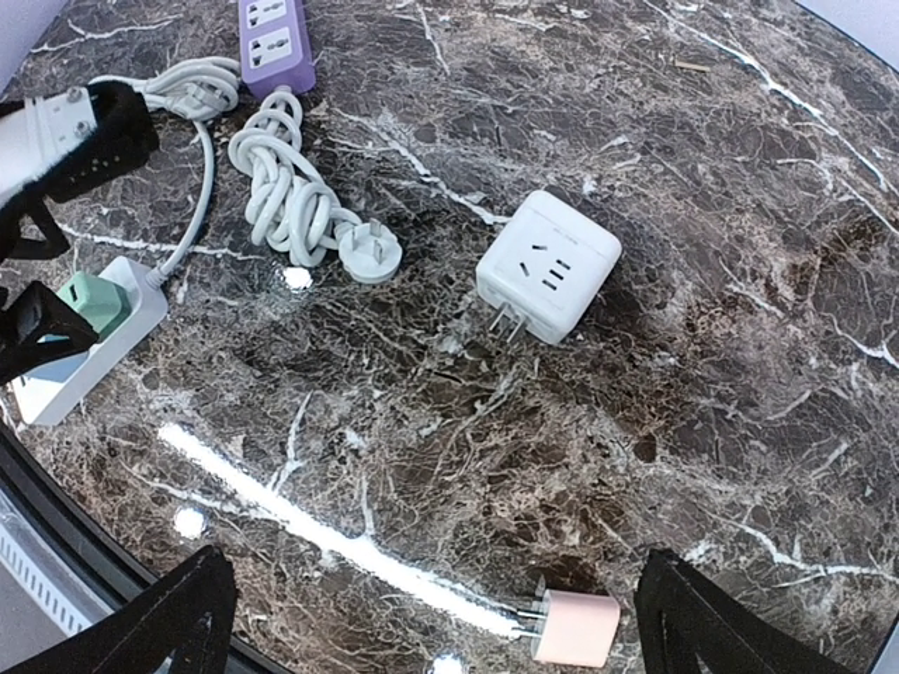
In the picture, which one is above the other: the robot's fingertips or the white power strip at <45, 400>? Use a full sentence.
The white power strip at <45, 400> appears above the robot's fingertips in the picture.

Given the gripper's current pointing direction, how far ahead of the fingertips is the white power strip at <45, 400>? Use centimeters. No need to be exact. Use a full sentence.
Along the gripper's pointing direction, the white power strip at <45, 400> lies ahead of the fingertips by 17 cm.

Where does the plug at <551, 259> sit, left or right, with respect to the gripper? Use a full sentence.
Relative to my fingers, the plug at <551, 259> is on my right.

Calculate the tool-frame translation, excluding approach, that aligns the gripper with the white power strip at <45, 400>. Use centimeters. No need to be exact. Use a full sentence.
To center the white power strip at <45, 400> on the tool axis, the gripper moves 29 cm to the left and 7 cm down.

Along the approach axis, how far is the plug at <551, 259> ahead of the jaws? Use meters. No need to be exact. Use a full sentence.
For the fingertips to be even with the plug at <551, 259>, the arm must advance 0.16 m.

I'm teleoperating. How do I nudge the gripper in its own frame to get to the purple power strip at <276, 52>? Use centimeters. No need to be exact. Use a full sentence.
In the gripper's own frame, the offset from the fingertips to the purple power strip at <276, 52> is 12 cm to the left, 15 cm up and 30 cm forward.

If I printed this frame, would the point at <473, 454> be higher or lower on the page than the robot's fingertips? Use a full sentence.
The point at <473, 454> is higher in the frame.

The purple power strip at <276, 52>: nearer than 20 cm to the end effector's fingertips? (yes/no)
no

